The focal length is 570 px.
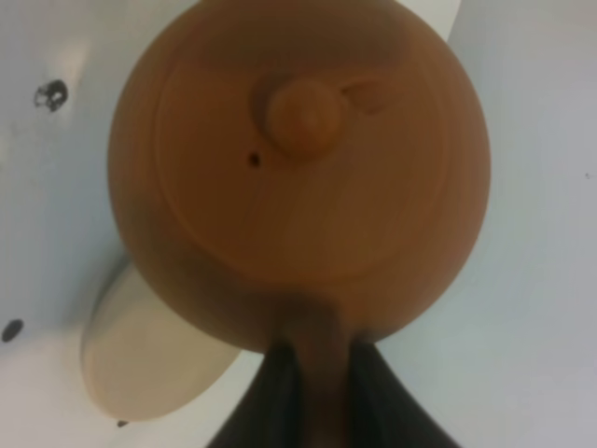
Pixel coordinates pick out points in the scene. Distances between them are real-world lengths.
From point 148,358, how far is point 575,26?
0.32 meters

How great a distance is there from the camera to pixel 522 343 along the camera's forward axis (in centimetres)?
41.3

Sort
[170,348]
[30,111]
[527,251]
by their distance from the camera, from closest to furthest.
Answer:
[30,111] → [170,348] → [527,251]

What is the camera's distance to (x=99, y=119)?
7.99 inches

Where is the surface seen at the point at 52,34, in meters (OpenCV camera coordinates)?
(-0.077, -0.059, 0.178)

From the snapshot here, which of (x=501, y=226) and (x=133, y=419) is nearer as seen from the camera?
(x=133, y=419)

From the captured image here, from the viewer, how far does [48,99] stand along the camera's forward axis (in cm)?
18.6

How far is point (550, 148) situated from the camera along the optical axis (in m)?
0.38

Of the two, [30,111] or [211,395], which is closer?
[30,111]

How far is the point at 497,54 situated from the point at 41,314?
0.33 metres

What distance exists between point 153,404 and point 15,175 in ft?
0.47

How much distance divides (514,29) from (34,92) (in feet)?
1.03

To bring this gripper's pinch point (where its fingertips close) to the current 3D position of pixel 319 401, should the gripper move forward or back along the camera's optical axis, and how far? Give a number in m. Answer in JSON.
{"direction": "back", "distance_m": 0.024}

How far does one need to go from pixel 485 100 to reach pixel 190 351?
0.860ft

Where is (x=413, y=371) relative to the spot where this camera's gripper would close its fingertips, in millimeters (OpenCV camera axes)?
(88, 87, 337)

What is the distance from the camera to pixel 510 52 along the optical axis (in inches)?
15.13

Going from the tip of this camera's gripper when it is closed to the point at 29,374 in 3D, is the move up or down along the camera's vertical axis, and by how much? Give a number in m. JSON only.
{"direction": "down", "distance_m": 0.029}

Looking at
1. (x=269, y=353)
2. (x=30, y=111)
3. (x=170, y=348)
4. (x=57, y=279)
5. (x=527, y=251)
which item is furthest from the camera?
(x=527, y=251)

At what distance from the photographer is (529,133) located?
1.258 feet

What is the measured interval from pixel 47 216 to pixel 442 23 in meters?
0.28

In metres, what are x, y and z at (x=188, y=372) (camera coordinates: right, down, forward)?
(-0.058, 0.076, 0.293)

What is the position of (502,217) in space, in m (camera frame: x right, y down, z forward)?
(0.142, -0.006, 0.402)

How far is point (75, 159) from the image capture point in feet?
0.66

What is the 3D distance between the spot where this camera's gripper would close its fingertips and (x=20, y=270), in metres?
0.13

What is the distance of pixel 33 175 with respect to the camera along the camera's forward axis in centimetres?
19.2

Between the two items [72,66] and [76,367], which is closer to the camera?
[72,66]

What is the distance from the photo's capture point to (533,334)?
40.9cm
